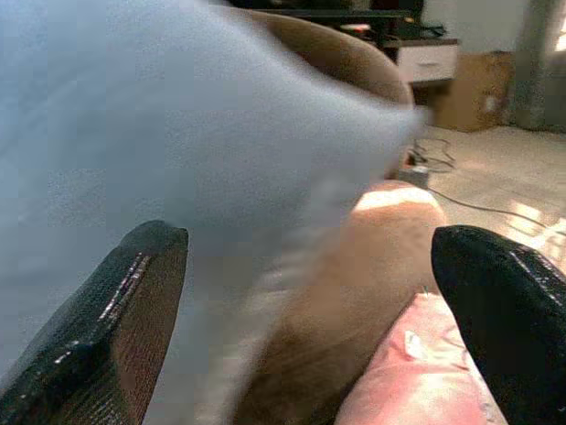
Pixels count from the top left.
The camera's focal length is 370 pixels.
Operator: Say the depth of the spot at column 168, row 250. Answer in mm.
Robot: Approximately 84 mm.
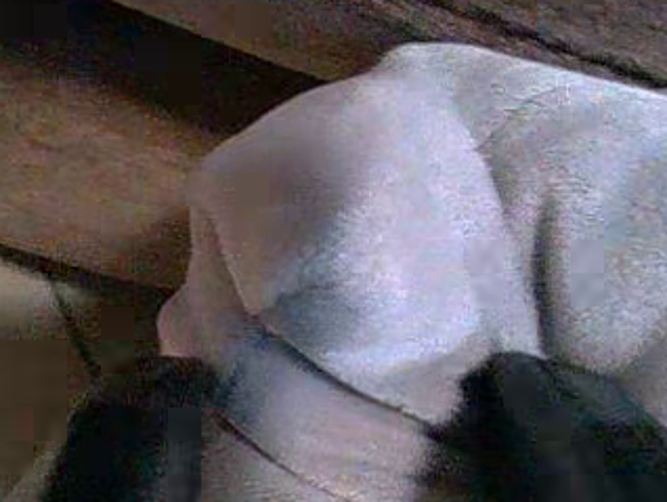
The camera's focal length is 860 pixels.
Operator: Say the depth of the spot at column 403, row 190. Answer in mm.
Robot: Approximately 97 mm.
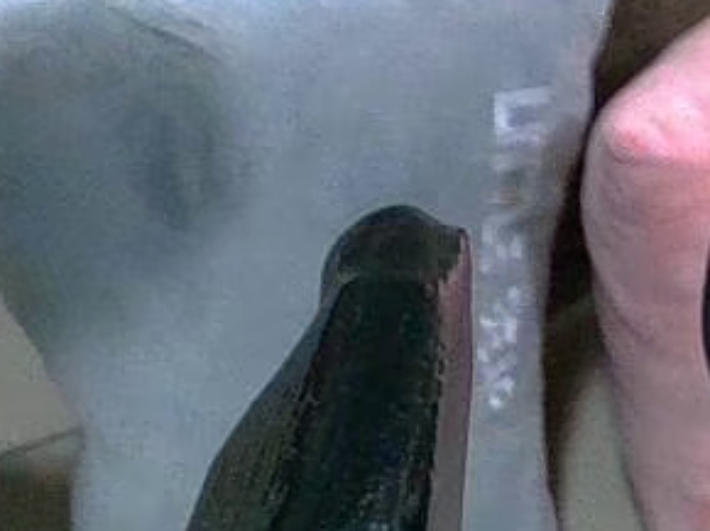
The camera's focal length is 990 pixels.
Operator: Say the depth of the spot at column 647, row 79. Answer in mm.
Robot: Approximately 353 mm.
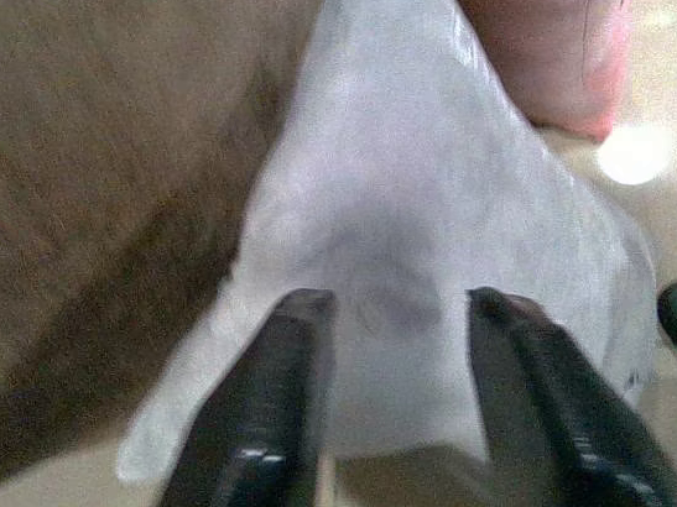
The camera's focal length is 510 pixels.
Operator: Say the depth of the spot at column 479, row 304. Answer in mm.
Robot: Approximately 101 mm.
